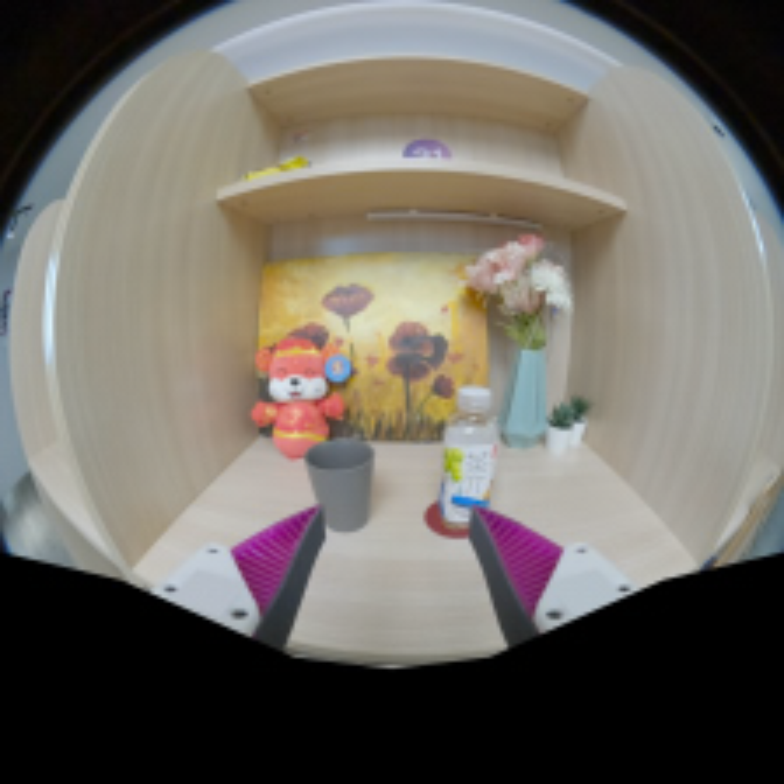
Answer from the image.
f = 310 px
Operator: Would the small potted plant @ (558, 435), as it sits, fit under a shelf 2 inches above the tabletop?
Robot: Nope
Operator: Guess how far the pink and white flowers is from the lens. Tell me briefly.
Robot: Roughly 18.6 inches.
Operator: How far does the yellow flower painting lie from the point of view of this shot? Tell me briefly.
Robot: Roughly 24.2 inches from the viewpoint.
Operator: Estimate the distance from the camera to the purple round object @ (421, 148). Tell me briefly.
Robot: Estimated at 21.2 inches.
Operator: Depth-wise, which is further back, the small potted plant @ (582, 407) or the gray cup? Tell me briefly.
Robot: My answer is the small potted plant.
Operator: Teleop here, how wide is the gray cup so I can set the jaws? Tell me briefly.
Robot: About 2.6 inches across.
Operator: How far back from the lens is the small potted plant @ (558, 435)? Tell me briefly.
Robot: Somewhere near 21.5 inches.
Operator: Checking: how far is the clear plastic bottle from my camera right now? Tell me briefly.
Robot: Close to 12.9 inches.
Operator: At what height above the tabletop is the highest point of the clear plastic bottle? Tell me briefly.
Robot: It reaches 7.2 inches.
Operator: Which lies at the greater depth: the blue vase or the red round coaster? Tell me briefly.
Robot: The blue vase is further away.
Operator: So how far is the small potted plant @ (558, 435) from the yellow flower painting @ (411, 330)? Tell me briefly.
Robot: That's roughly 14.5 inches.
